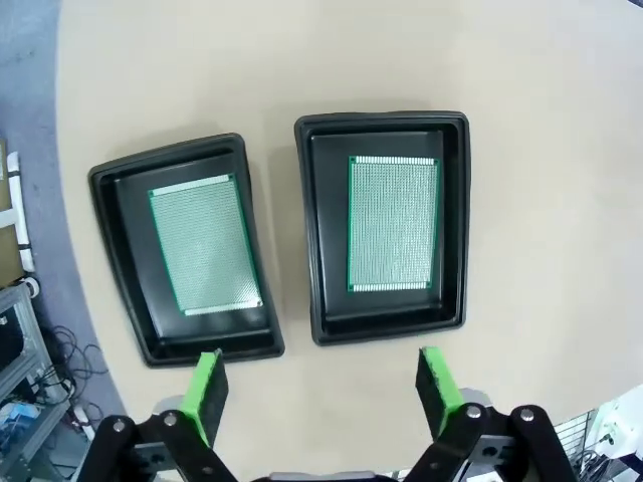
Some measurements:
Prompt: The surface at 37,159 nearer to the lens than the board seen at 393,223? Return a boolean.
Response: False

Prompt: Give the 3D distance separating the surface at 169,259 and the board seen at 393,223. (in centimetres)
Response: ~20.1 cm.

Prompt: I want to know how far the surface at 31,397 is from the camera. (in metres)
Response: ~1.107 m.

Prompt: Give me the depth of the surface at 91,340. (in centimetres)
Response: ~126.8 cm.

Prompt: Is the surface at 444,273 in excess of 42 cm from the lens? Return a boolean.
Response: False

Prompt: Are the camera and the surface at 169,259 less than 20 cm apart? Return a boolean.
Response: False

